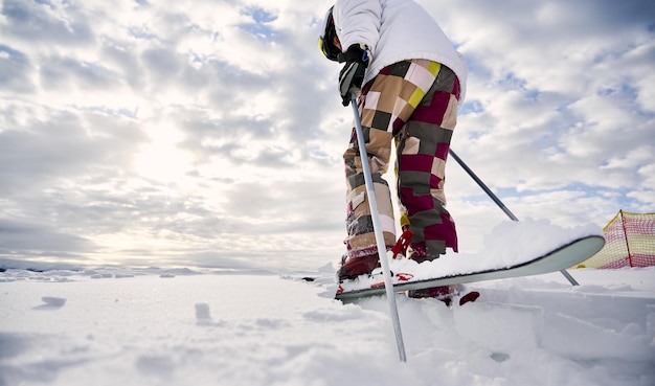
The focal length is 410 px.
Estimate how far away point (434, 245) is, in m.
1.521
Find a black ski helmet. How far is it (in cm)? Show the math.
Position in the image: (329, 38)
Edge pixels: (330, 7), (331, 60)
Span in the image = √((331 − 330)² + (60 − 7)²) = 53 px
Physical span ≈ 25.1 cm
Distance from the camera = focal length × physical span / span in the image = 410 × 25.1 / 53 = 194.2 cm
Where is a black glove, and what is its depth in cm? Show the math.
Position in the image: (353, 70)
Edge pixels: (343, 105), (360, 44)
Span in the image = √((360 − 343)² + (105 − 44)²) = 63 px
Physical span ≈ 23.4 cm
Distance from the camera = focal length × physical span / span in the image = 410 × 23.4 / 63 = 152.3 cm
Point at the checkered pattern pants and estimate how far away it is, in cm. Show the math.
Position in the image: (419, 156)
Edge pixels: (393, 244), (414, 60)
Span in the image = √((414 − 393)² + (244 − 60)²) = 185 px
Physical span ≈ 74.1 cm
Distance from the camera = focal length × physical span / span in the image = 410 × 74.1 / 185 = 164.2 cm
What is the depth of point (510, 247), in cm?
100.0
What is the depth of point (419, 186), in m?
1.622
